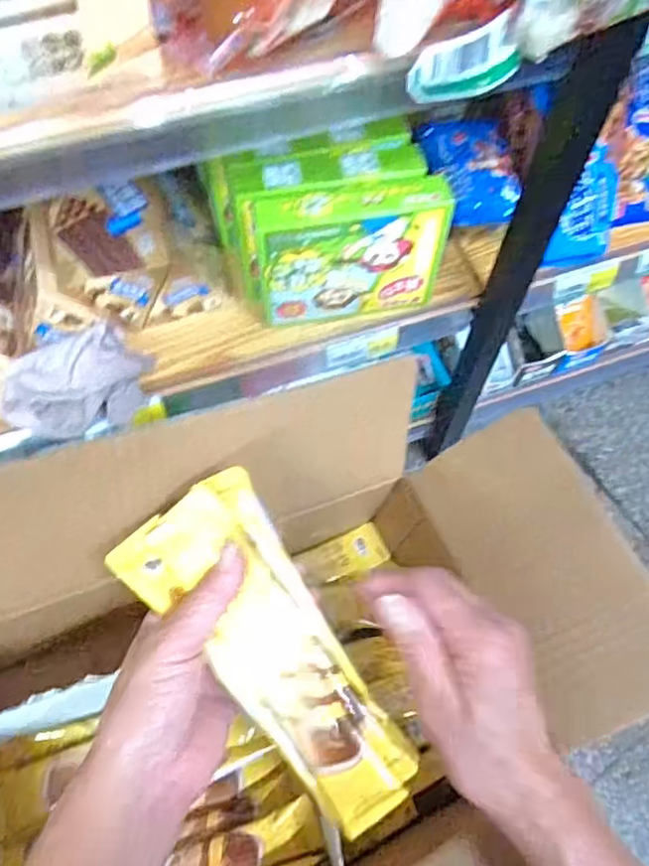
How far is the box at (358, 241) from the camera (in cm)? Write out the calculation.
Opposite edges: (242, 263), (448, 237)
Actual size ~ 19.8 cm
Size in the image = sqrt((448 - 242)**2 + (263 - 237)**2) = 208 px
Focal length ~ 640 px
Depth = focal length * actual size / size in the image = 640 * 19.8 / 208 = 60.9 cm
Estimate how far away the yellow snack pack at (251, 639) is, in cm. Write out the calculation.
Opposite edges: (168, 510), (407, 797)
Actual size ~ 18.9 cm
Size in the image = sqrt((407 - 168)**2 + (797 - 510)**2) = 373 px
Depth = focal length * actual size / size in the image = 640 * 18.9 / 373 = 32.4 cm
